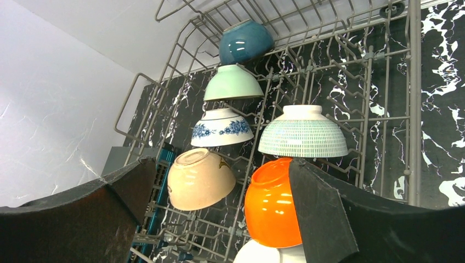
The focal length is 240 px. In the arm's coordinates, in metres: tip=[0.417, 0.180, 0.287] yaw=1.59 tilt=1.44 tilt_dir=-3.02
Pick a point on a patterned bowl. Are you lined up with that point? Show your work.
Patterned bowl: at (301, 134)
Where the gripper would land if lowered vertically: (344, 221)
Offset right in the image ~ 0.010 m, ignoring height (the point only appears left of the landing spot because of the viewpoint)
Offset up in the image ~ 0.074 m
Image right, in the arm's axes = (cos(yaw), sin(yaw)) = (cos(1.59), sin(1.59)) = (-0.019, 1.000)
Image up, in the arm's axes = (-sin(yaw), cos(yaw)) = (-1.000, -0.019)
Move = offset right * image right + offset up * image up = 0.010 * (-0.019, 1.000) + 0.074 * (-1.000, -0.019) = (-0.074, 0.009) m
Target = tip + move = (0.417, 0.180) + (-0.074, 0.009) = (0.343, 0.189) m
Distance to move = sqrt((-0.074)**2 + 0.009**2) = 0.075 m
Lined up (within 0.02 m)? 0.075 >= 0.02, so no
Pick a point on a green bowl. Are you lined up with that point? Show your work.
Green bowl: at (233, 85)
Where the gripper would land if lowered vertically: (344, 221)
Offset right in the image ~ -0.106 m
Offset up in the image ~ 0.232 m
Image right, in the arm's axes = (cos(yaw), sin(yaw)) = (cos(1.59), sin(1.59)) = (-0.019, 1.000)
Image up, in the arm's axes = (-sin(yaw), cos(yaw)) = (-1.000, -0.019)
Move = offset right * image right + offset up * image up = -0.106 * (-0.019, 1.000) + 0.232 * (-1.000, -0.019) = (-0.230, -0.110) m
Target = tip + move = (0.417, 0.180) + (-0.230, -0.110) = (0.187, 0.070) m
Distance to move = sqrt((-0.230)**2 + (-0.110)**2) = 0.255 m
Lined up (within 0.02 m)? 0.255 >= 0.02, so no
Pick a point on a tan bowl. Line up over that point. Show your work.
Tan bowl: at (200, 176)
Where the gripper would land if lowered vertically: (344, 221)
Offset right in the image ~ -0.155 m
Offset up in the image ~ 0.066 m
Image right, in the arm's axes = (cos(yaw), sin(yaw)) = (cos(1.59), sin(1.59)) = (-0.019, 1.000)
Image up, in the arm's axes = (-sin(yaw), cos(yaw)) = (-1.000, -0.019)
Move = offset right * image right + offset up * image up = -0.155 * (-0.019, 1.000) + 0.066 * (-1.000, -0.019) = (-0.063, -0.156) m
Target = tip + move = (0.417, 0.180) + (-0.063, -0.156) = (0.354, 0.024) m
Distance to move = sqrt((-0.063)**2 + (-0.156)**2) = 0.168 m
Already lined up (within 0.02 m)? 0.168 >= 0.02, so no
